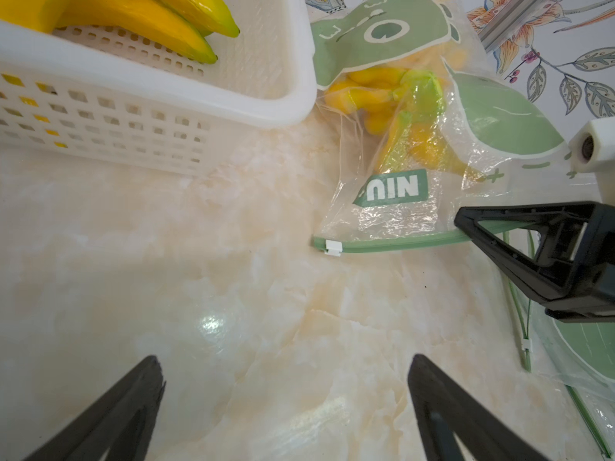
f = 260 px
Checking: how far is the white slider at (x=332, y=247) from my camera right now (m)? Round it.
0.22

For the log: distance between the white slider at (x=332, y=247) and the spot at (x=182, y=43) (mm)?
203

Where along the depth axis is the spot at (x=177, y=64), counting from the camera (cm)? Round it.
23

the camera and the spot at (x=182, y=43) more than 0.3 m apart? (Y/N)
N.

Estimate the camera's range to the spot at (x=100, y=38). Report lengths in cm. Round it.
20

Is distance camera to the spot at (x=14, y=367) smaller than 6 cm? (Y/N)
N.

